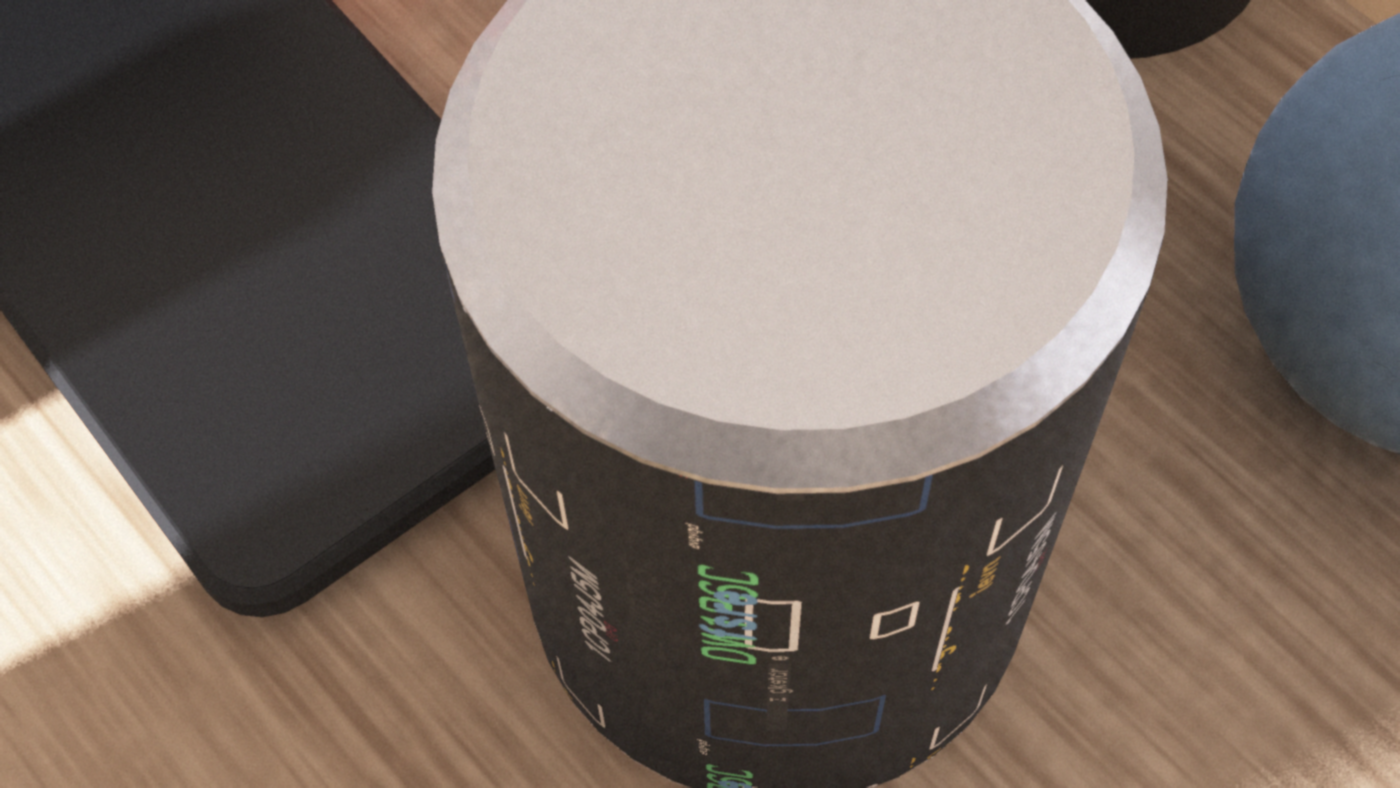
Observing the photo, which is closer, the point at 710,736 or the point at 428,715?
the point at 710,736

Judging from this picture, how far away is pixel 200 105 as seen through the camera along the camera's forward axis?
317 millimetres

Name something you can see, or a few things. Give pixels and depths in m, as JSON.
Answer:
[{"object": "can", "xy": [792, 351], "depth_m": 0.175}]

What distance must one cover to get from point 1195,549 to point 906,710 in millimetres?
70

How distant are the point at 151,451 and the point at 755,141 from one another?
137 mm

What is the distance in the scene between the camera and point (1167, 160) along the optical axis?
1.044ft

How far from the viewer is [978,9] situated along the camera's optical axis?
19.4cm

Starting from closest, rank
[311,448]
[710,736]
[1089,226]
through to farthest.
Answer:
[1089,226], [710,736], [311,448]

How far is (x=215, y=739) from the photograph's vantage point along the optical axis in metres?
0.27

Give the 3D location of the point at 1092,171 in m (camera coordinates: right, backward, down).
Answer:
(0.038, -0.184, -0.022)

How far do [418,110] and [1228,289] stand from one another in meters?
0.14

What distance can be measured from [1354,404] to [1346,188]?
0.03 metres

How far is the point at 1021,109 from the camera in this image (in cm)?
18.8

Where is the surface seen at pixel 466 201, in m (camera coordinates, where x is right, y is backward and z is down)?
(-0.023, -0.184, -0.019)

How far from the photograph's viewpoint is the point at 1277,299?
0.26m

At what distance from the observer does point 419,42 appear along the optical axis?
0.33 meters

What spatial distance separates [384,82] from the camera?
0.32 m

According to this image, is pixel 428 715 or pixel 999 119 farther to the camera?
pixel 428 715
